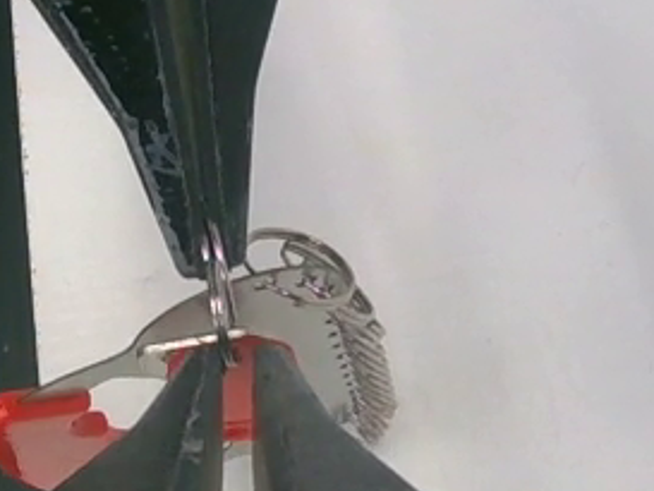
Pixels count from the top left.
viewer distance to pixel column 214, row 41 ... 5.1 inches
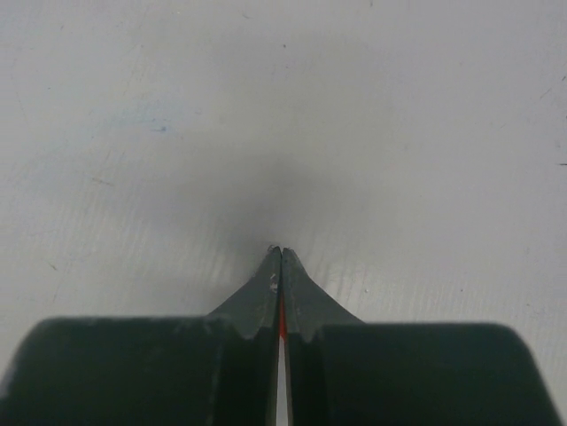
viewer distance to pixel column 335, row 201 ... 6.6 inches
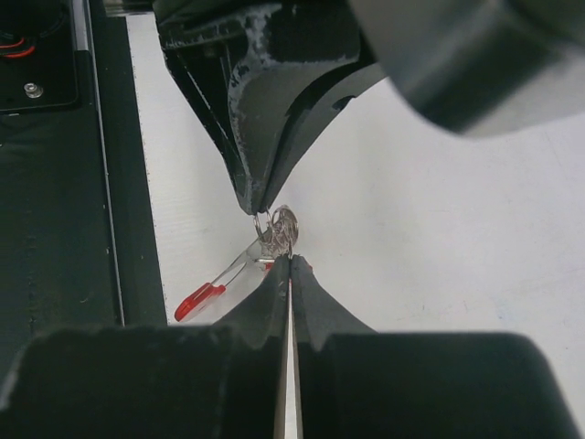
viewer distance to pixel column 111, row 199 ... 12.4 inches
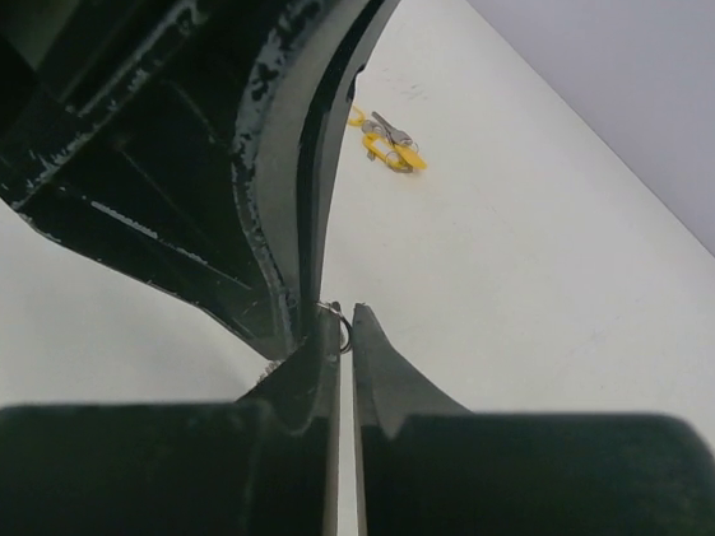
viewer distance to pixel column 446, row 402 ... 3.2 inches
